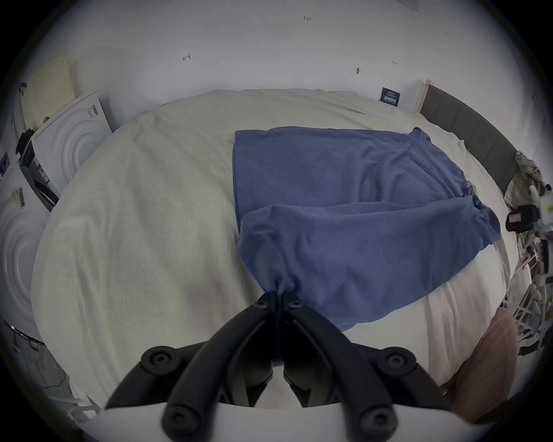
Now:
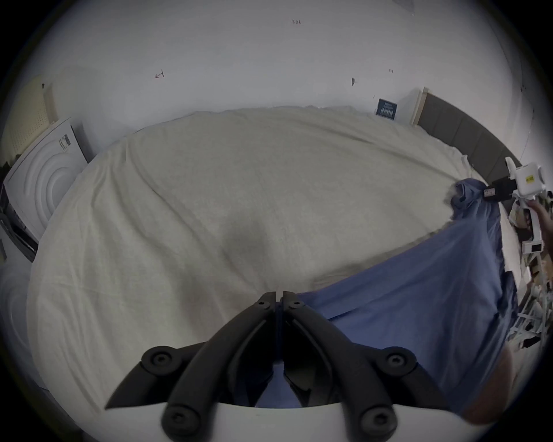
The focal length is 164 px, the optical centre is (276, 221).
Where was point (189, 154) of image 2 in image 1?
[220, 112]
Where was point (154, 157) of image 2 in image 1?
[189, 115]
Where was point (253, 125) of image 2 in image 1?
[269, 98]
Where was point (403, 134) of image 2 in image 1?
[400, 116]
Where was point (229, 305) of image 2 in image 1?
[250, 172]
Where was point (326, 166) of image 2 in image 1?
[323, 121]
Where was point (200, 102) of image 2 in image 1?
[222, 82]
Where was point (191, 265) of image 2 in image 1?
[225, 156]
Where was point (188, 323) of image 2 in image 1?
[219, 182]
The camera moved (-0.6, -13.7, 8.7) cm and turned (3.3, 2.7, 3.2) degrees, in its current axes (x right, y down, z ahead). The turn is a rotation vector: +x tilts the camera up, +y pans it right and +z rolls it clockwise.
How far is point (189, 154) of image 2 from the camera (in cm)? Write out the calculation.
In image 1: (220, 112)
Lens distortion: too large to triangulate
Estimated depth ≈ 31.5 cm
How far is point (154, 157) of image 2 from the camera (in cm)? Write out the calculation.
In image 1: (189, 115)
Lens distortion: too large to triangulate
Estimated depth ≈ 32.0 cm
